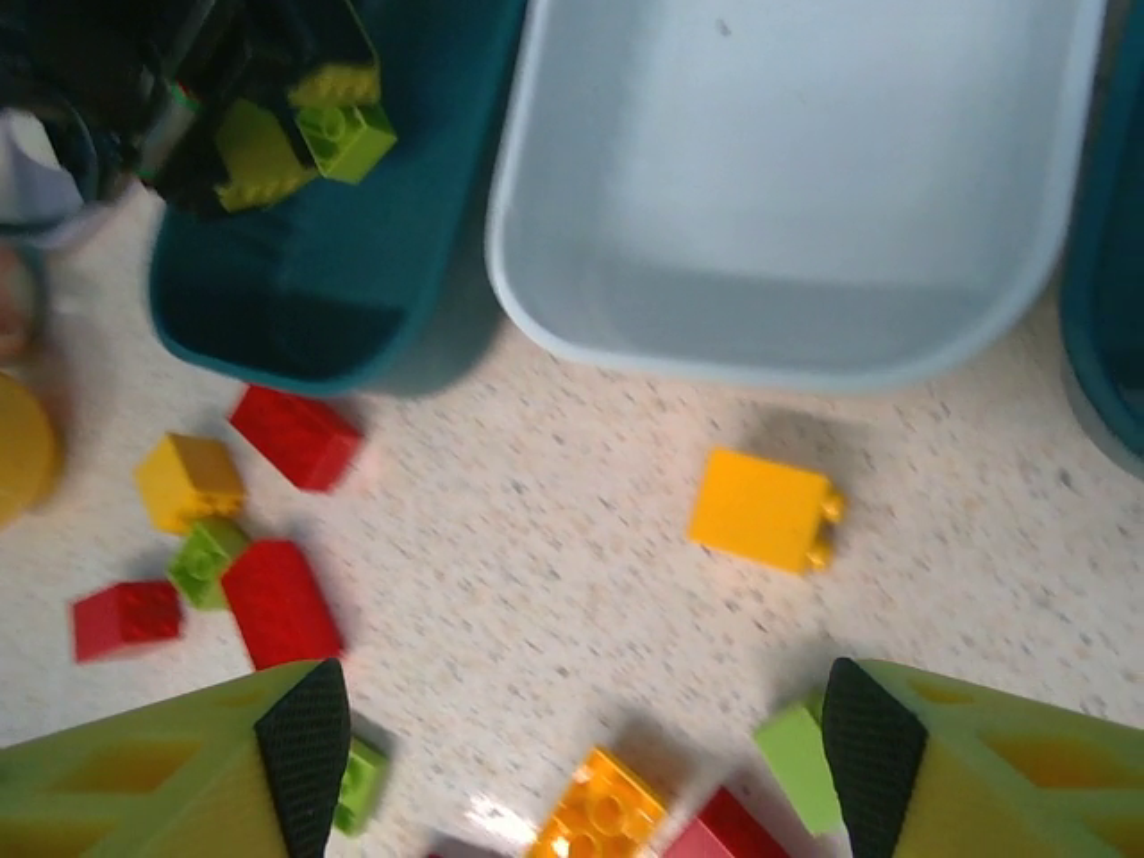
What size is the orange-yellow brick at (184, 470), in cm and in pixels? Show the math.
Actual span ≈ 4.3 cm
Opposite edges: (171, 435), (202, 517)
Span in pixels = sqrt((202 - 171)^2 + (517 - 435)^2) = 88 px
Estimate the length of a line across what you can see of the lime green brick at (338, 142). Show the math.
Actual span ≈ 3.6 cm
Opposite edges: (311, 155), (387, 119)
Span in pixels = sqrt((387 - 311)^2 + (155 - 119)^2) = 84 px
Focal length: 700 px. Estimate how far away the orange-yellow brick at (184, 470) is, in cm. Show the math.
Distance from the camera = focal length * actual span / span in pixels = 700 * 4.3 / 88 = 34.2 cm
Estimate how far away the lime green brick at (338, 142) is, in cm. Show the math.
Distance from the camera = focal length * actual span / span in pixels = 700 * 3.6 / 84 = 30.0 cm
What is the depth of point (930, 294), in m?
0.233
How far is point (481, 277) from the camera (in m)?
0.270
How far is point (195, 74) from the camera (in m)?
0.214
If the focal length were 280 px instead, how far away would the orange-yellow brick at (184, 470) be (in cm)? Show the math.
Distance from the camera = focal length * actual span / span in pixels = 280 * 4.3 / 88 = 13.7 cm
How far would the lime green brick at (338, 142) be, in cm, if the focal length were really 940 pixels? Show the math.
Distance from the camera = focal length * actual span / span in pixels = 940 * 3.6 / 84 = 40.3 cm
